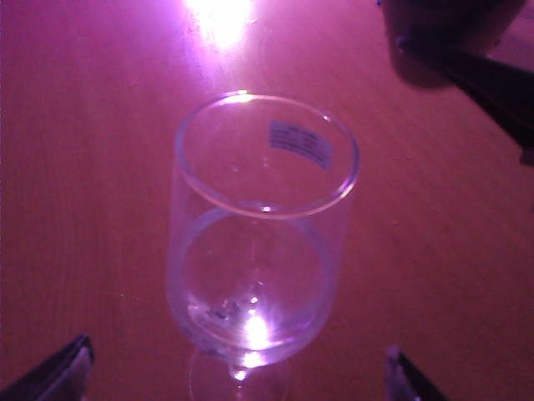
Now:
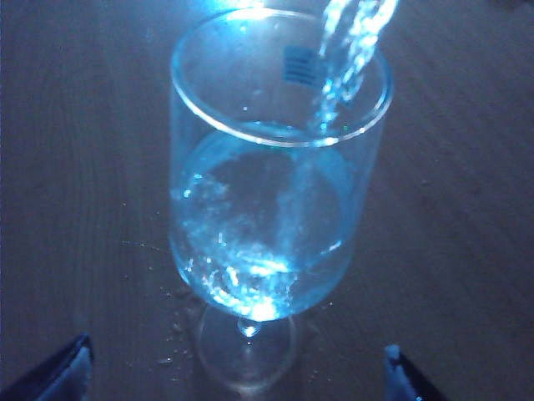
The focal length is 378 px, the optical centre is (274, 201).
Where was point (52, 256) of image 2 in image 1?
[31, 310]
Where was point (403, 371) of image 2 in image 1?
on the gripper
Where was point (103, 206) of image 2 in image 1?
[83, 258]
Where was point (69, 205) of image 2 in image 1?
[49, 258]
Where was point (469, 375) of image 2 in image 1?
out of view
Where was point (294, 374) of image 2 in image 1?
out of view
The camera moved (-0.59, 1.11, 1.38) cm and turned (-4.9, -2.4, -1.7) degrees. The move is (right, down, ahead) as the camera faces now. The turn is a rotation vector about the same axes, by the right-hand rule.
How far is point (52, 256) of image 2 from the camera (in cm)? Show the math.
Match in image 1: (31, 310)
Lens distortion: small
Without the rotation = (31, 310) rotated by (4.9, 2.4, 1.7) degrees = (55, 267)
Disparity in y = 267 - 256 = 11 px
Pixels from centre = 267 - 201 = 66 px
Depth = (focal length * move down - pixels from centre * move ahead) / disparity = (378 * 1.11 - 66 * 1.38) / 11 = (419.58 - 91.08) / 11 = 328.5 / 11 = 29.9 cm
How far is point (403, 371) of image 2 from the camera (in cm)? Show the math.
Match in image 1: it moves with the camera, so can't triangulate
Depth ≈ 9.0 cm
